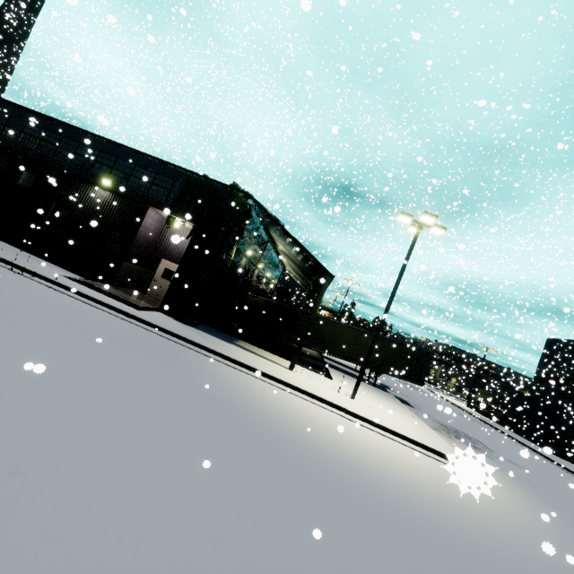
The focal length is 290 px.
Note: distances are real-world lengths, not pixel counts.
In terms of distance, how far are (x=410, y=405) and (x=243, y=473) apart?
68.8ft

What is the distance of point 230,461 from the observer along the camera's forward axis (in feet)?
17.6

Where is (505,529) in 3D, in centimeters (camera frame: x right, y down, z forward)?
(572, 636, 752)

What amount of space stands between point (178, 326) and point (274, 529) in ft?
36.0

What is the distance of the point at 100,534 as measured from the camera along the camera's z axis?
10.1 feet

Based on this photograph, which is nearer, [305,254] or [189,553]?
[189,553]

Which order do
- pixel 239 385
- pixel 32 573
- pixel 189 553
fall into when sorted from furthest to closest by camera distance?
1. pixel 239 385
2. pixel 189 553
3. pixel 32 573

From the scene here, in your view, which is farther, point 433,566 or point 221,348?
point 221,348

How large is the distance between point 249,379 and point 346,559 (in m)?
7.31

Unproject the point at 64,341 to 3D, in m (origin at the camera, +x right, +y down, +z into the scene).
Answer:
(-5.84, 1.42, 7.52)

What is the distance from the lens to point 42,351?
652 cm

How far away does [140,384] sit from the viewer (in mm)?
6922

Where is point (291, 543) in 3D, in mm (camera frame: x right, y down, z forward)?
(57, 3620, 4043)

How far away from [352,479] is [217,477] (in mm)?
3527

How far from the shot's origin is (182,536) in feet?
11.4

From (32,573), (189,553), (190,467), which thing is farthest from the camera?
(190,467)

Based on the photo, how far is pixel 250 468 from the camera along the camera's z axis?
541cm

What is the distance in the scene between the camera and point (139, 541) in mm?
3186

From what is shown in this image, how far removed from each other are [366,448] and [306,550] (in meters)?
5.68

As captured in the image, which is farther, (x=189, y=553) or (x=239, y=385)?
(x=239, y=385)

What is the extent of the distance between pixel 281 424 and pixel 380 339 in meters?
16.3

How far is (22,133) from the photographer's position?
1762cm

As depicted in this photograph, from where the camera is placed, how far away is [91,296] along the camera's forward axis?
1248cm
